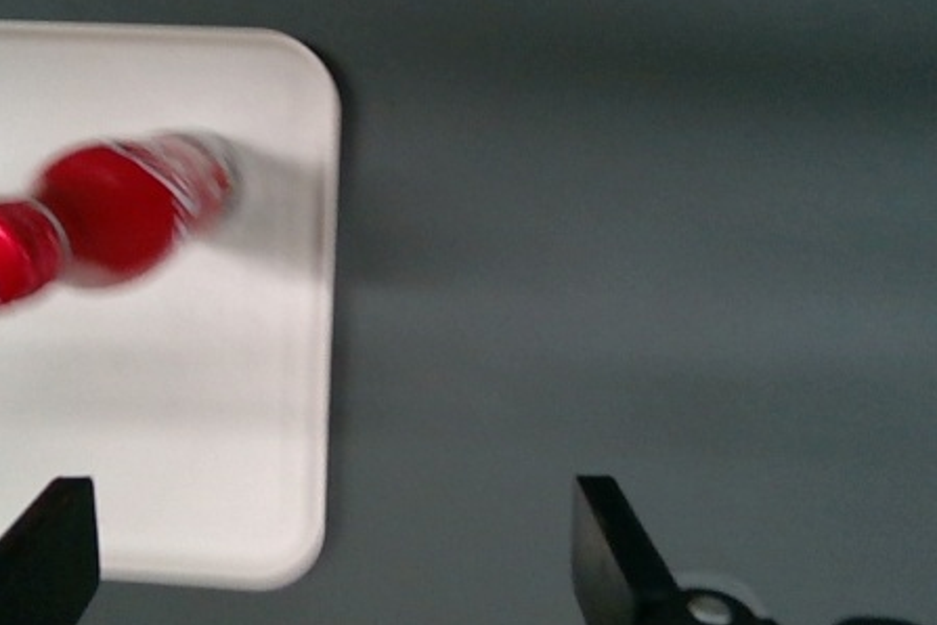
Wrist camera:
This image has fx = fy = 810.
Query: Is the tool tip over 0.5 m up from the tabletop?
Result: no
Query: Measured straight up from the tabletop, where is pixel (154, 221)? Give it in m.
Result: 0.139
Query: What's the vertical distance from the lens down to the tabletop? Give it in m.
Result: 0.379
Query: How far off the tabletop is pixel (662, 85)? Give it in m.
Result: 0.000
